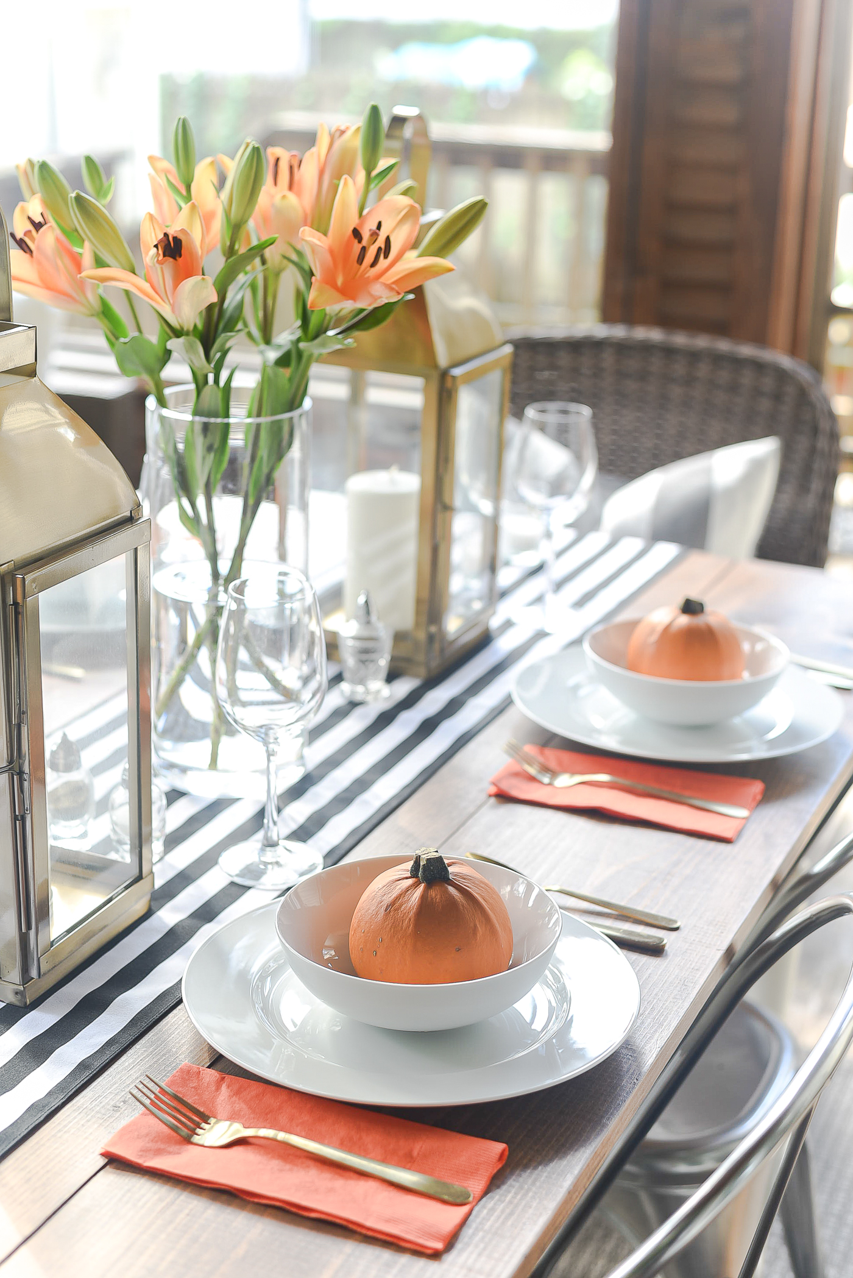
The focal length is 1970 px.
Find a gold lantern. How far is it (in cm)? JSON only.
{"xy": [423, 475], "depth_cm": 166.9}
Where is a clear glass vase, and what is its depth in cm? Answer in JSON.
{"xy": [211, 567], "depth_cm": 144.1}
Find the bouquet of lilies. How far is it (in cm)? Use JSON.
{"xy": [235, 293], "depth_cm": 138.5}
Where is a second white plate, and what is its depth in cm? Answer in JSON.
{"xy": [393, 1058], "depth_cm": 111.9}
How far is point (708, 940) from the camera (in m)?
1.276
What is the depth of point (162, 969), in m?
1.230
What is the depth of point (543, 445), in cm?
183.0
